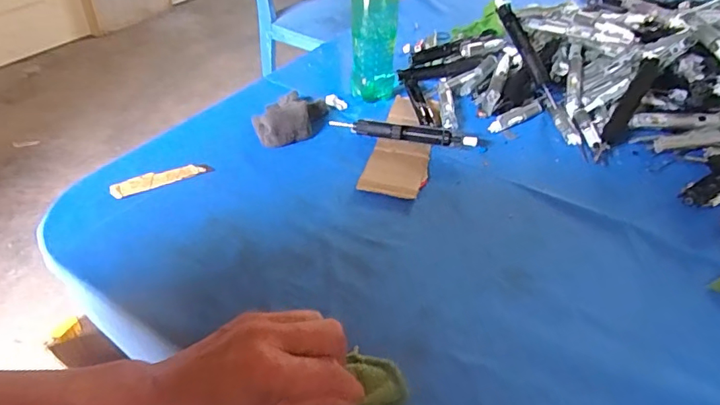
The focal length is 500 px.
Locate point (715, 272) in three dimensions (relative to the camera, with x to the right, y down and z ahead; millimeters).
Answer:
(331, 65, 469)

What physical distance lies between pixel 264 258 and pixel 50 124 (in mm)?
1732

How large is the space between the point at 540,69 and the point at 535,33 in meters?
0.092

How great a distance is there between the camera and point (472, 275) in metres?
0.465

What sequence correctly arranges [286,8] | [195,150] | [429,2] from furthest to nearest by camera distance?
[286,8]
[429,2]
[195,150]

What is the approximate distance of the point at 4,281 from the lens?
1.235 metres

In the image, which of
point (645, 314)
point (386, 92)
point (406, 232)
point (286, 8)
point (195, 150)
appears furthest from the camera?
point (286, 8)

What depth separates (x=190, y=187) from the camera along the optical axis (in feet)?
1.835

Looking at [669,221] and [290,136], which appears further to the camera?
[290,136]

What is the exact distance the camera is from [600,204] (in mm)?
545

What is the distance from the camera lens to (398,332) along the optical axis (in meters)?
0.418

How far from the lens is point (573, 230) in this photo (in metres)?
0.513

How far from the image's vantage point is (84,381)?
0.998ft

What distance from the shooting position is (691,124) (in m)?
0.610

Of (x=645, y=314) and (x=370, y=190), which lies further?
(x=370, y=190)

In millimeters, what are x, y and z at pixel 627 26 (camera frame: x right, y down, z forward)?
(376, -247, 707)

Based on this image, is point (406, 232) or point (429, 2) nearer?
point (406, 232)

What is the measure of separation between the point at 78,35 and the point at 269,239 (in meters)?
2.292

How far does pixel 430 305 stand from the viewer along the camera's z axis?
0.438 meters

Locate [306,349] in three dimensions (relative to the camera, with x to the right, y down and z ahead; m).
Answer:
(-0.033, 0.091, 0.310)

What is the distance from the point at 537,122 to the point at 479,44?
18.9 cm

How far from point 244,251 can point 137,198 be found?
150 mm

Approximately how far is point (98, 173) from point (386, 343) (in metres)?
0.381
